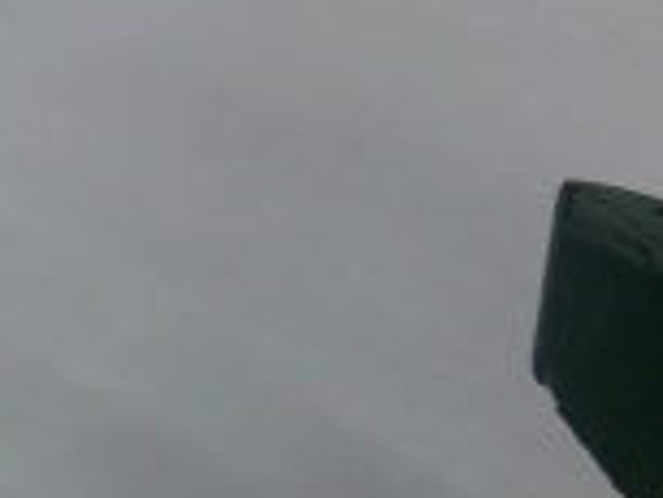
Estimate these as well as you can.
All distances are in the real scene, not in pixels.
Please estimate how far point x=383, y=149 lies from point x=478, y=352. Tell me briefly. roughly 4.0 cm
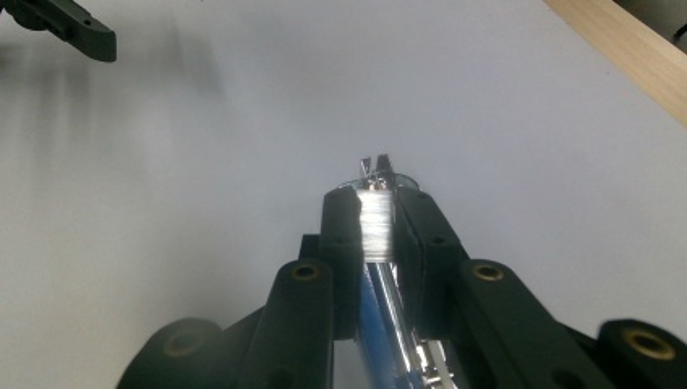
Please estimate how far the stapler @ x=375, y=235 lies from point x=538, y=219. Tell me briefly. roughly 14.6 cm
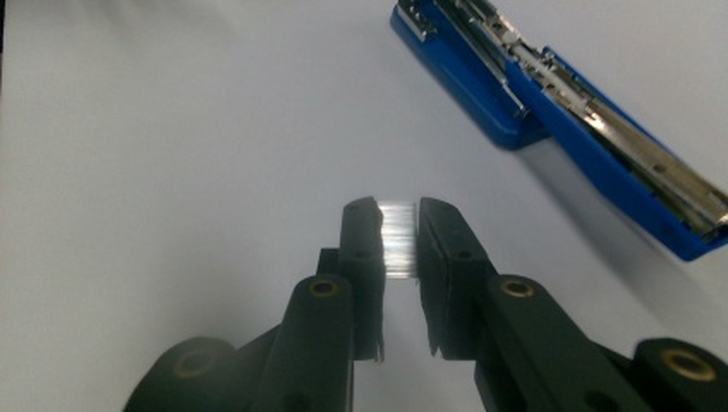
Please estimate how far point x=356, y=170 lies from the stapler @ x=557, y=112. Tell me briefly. roughly 9.6 cm
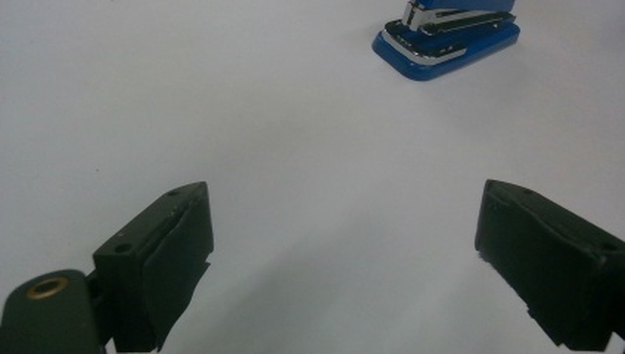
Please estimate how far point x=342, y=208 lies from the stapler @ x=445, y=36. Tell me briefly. roughly 17.0 cm
